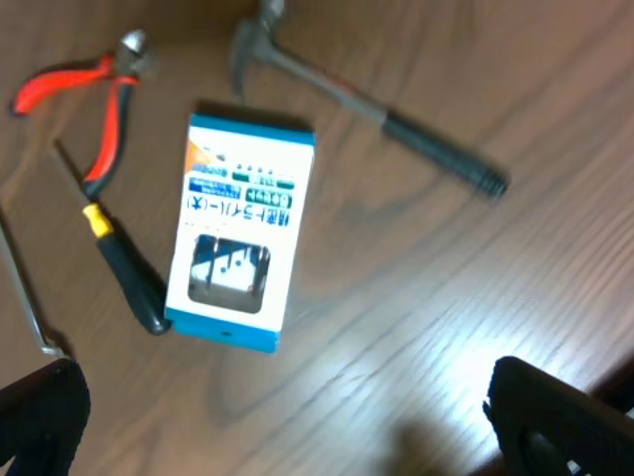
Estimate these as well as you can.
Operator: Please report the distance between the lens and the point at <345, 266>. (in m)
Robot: 0.281 meters
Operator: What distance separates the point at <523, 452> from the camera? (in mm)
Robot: 87 millimeters
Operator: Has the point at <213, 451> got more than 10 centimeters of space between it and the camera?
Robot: yep
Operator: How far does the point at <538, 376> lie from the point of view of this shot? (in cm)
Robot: 8.4 centimeters
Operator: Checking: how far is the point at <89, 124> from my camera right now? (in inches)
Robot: 10.8 inches
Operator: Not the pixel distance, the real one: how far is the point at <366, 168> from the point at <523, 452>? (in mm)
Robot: 202 millimeters
